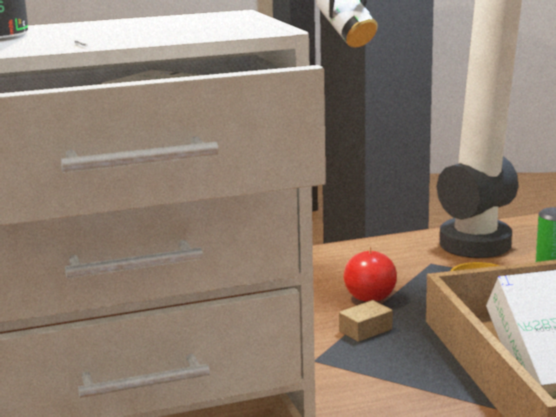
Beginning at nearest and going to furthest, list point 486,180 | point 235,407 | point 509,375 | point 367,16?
point 235,407
point 509,375
point 486,180
point 367,16

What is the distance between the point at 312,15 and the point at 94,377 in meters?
3.00

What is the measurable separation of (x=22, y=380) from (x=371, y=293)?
0.67 m

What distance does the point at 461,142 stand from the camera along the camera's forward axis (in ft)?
5.33

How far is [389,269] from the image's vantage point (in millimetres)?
1453

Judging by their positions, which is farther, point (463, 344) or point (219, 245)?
point (463, 344)

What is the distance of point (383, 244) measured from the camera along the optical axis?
5.622ft

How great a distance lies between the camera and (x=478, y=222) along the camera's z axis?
1.64 metres

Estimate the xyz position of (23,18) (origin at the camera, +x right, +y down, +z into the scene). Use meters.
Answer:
(-0.240, -0.178, 0.910)

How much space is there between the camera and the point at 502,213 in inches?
154.70

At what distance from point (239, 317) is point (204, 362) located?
0.183 ft

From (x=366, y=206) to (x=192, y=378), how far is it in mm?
1732

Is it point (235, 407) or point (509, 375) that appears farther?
point (509, 375)

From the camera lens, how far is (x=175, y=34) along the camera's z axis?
0.91 meters

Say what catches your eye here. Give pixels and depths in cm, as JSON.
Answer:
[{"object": "box", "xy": [365, 321], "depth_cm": 135.4}]

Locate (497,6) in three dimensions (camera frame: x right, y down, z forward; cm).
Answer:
(34.1, -31.4, 150.5)

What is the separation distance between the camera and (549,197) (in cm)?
410.0

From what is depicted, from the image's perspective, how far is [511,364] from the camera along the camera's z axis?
1.13 meters
